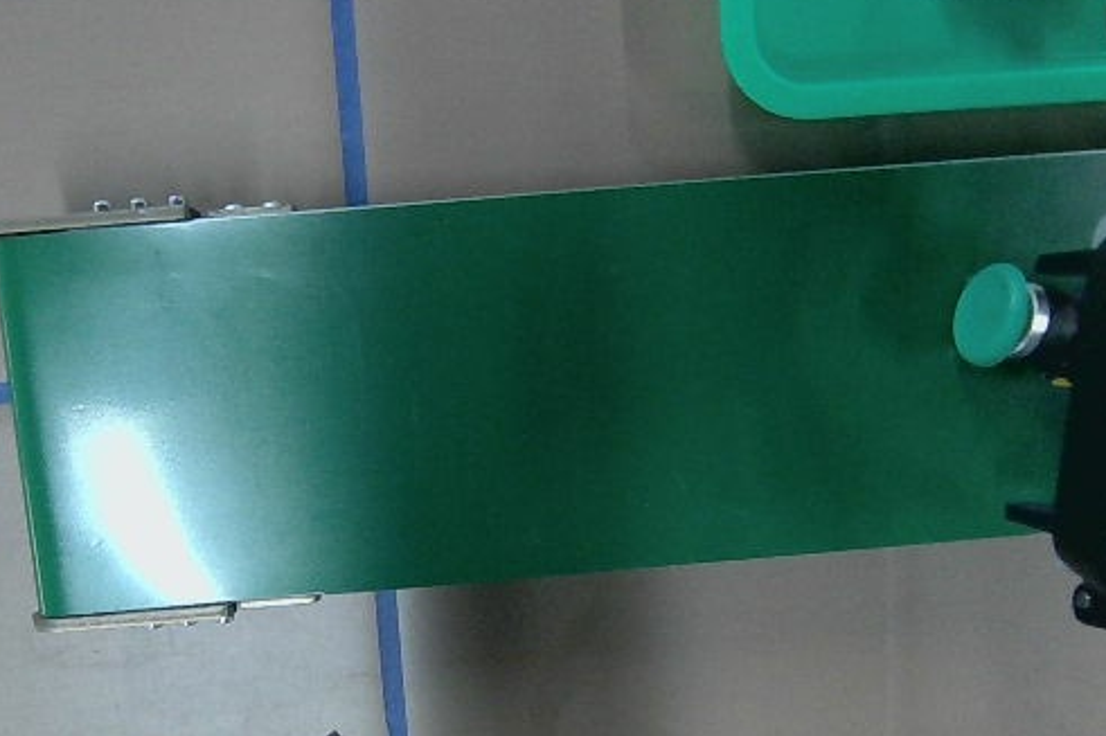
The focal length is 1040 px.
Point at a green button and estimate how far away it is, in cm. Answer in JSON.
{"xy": [996, 304], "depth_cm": 38.4}
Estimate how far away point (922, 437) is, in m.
0.41
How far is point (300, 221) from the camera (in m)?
0.40
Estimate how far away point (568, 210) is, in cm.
39.8
